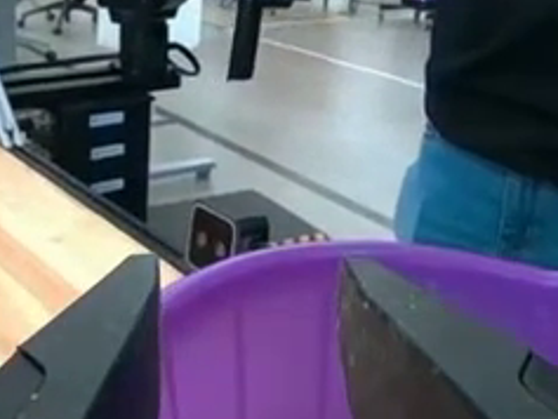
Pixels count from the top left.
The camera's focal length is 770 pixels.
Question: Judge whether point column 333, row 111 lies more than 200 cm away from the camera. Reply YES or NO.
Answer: YES

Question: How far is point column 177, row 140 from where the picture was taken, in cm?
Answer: 350.5 cm

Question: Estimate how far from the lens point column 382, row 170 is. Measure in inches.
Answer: 132.8 in

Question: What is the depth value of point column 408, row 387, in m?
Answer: 0.085 m

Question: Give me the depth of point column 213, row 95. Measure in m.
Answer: 4.159 m

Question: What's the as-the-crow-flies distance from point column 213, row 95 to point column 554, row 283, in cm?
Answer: 399.7 cm

